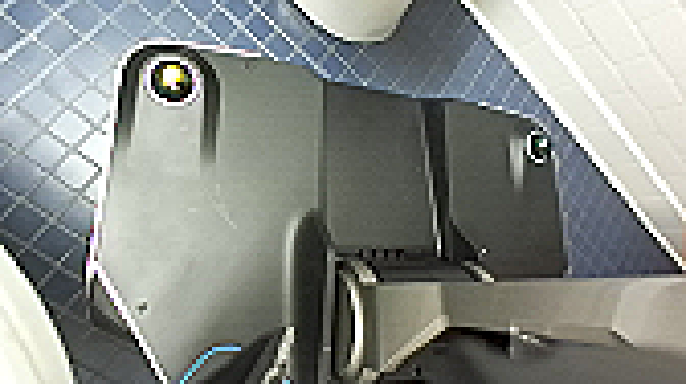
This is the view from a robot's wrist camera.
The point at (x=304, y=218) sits 42 cm from the camera.
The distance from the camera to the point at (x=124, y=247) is 35 cm.
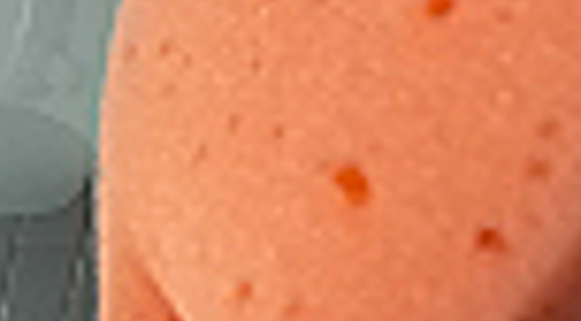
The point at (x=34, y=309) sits 73 cm from the camera.
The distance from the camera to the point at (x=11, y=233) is 66 cm.
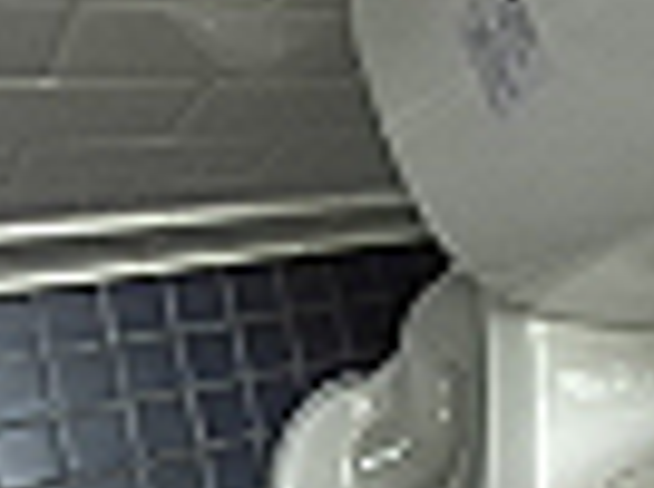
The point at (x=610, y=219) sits 32 cm from the camera.
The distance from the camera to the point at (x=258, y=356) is 77 cm.
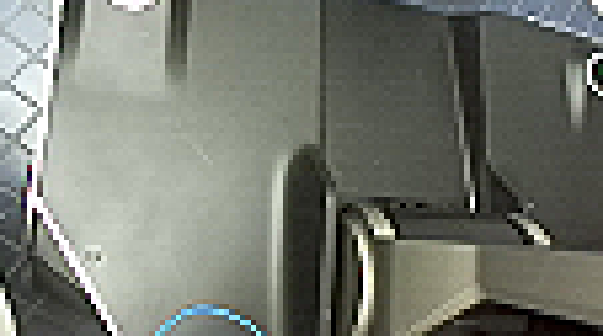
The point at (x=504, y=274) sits 24 cm from the camera.
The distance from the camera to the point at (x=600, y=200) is 53 cm.
